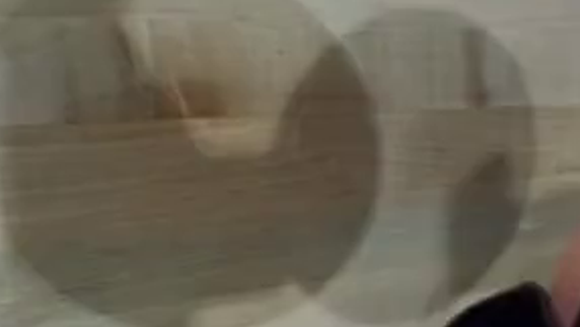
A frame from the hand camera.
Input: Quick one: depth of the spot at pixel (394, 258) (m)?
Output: Close to 0.430 metres.
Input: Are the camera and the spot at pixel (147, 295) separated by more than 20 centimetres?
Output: Yes
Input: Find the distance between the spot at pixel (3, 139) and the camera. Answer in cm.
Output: The spot at pixel (3, 139) sits about 34.1 centimetres away.
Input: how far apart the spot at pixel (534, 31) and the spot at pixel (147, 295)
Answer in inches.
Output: About 10.9 inches.
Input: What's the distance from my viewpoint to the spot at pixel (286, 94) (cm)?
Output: Its depth is about 39.2 centimetres.
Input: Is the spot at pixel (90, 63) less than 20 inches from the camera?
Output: Yes
